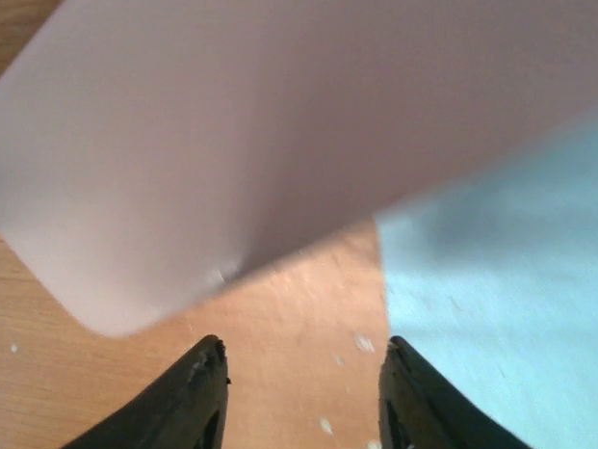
Along the viewing direction, how far away is point column 16, row 305? [inches]
Answer: 6.5 in
Along the viewing direction, how far away is point column 253, row 126? [inches]
Answer: 2.9 in
Along the viewing direction, how far away is point column 171, row 58? [inches]
Answer: 2.8 in
Along the viewing direction, how far away is point column 501, row 193? [inches]
Answer: 3.8 in
Along the viewing direction, how far away is point column 217, row 168? [inches]
Answer: 3.1 in
Along the viewing direction, how far away is point column 515, row 226? [inches]
Answer: 3.9 in
